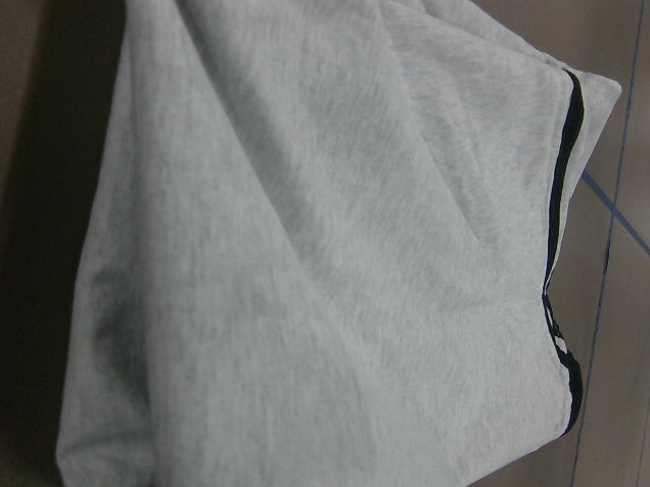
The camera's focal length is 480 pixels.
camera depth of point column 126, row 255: 138 millimetres.
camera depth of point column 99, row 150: 138 millimetres.
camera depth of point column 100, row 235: 133 millimetres.
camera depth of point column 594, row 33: 437 millimetres.
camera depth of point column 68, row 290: 134 millimetres.
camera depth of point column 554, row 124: 300 millimetres.
